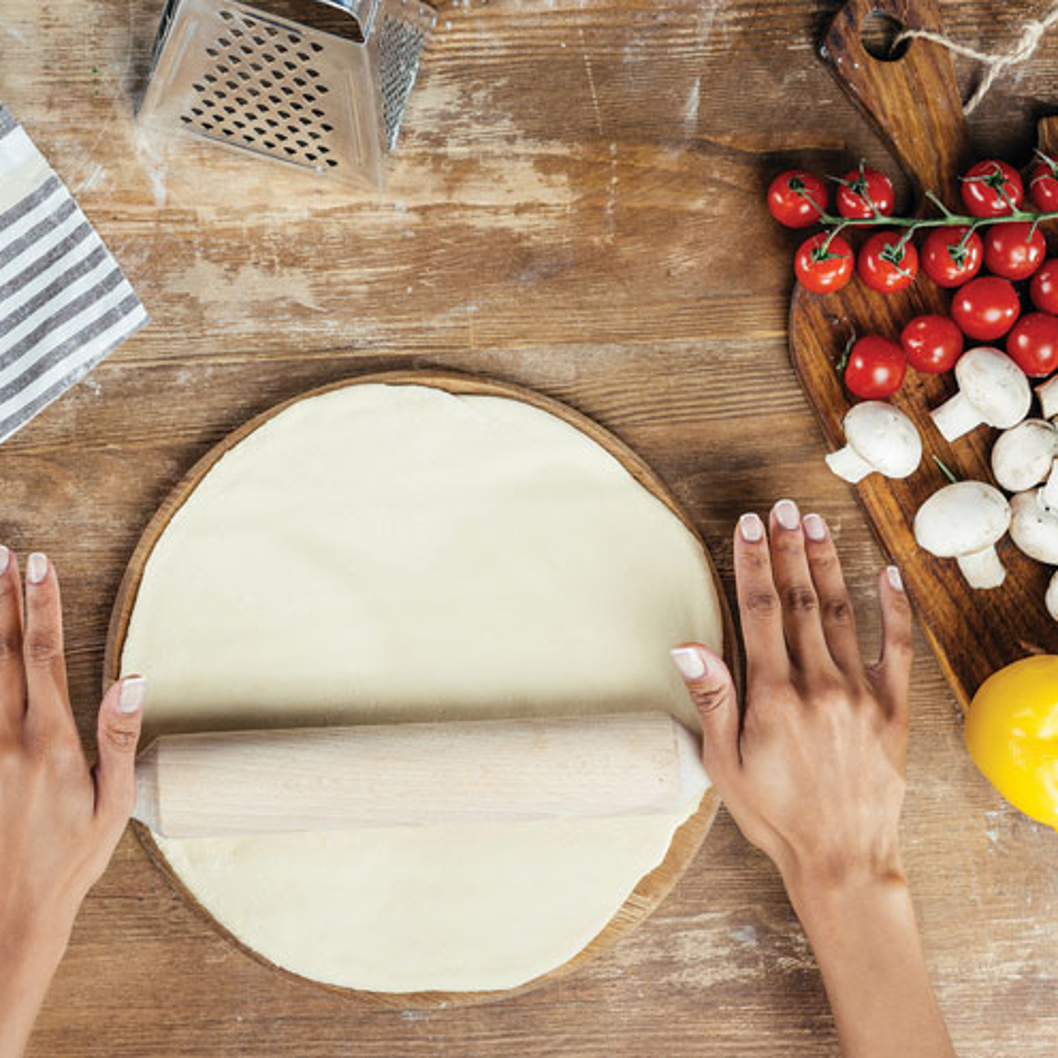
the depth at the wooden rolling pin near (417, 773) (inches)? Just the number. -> 26.0
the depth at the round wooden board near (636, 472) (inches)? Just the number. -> 27.7
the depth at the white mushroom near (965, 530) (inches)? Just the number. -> 26.9
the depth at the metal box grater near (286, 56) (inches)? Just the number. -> 25.5
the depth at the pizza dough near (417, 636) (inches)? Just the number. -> 27.4
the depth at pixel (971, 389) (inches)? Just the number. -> 27.1
